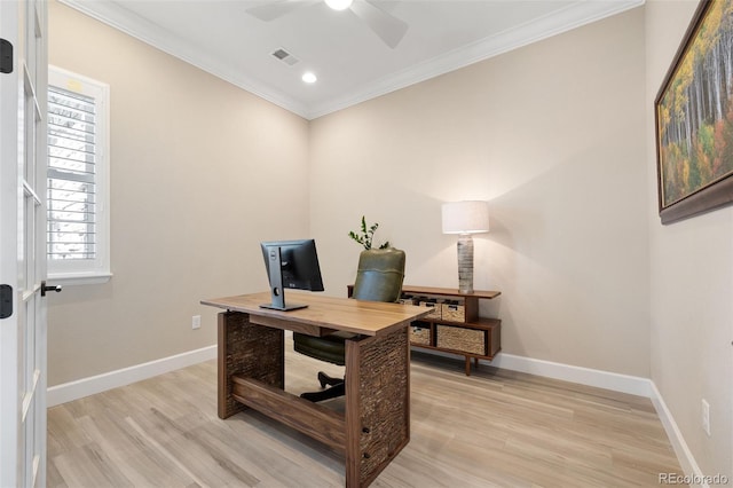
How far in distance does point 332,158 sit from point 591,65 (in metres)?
2.83

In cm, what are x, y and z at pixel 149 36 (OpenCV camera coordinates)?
(-192, -184, 284)

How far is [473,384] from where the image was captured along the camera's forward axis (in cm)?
267

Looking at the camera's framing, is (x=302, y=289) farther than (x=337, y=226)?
No

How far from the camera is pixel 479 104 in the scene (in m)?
3.13

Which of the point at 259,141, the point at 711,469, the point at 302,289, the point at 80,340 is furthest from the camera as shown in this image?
the point at 259,141

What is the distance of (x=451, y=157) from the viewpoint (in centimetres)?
330

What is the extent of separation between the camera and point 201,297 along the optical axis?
3.22 metres

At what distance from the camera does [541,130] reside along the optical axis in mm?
2816

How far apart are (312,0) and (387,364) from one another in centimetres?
236

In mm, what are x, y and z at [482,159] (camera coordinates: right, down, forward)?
(1127, -816, 3109)

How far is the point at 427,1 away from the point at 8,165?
282cm

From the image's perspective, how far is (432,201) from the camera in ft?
11.2

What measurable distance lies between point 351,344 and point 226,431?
3.82 feet

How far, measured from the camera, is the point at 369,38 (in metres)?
2.98

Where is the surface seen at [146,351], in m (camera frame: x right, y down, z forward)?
(-1.93, 0.94, 2.81)

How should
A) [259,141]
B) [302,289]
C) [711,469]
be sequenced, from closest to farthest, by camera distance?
[711,469] → [302,289] → [259,141]

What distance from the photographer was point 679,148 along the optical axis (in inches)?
64.2

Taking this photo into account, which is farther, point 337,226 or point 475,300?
point 337,226

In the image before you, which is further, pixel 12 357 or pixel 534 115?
pixel 534 115

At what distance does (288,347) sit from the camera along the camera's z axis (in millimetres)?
3697

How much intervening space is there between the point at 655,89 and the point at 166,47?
3942 millimetres

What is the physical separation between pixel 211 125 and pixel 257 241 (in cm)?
132
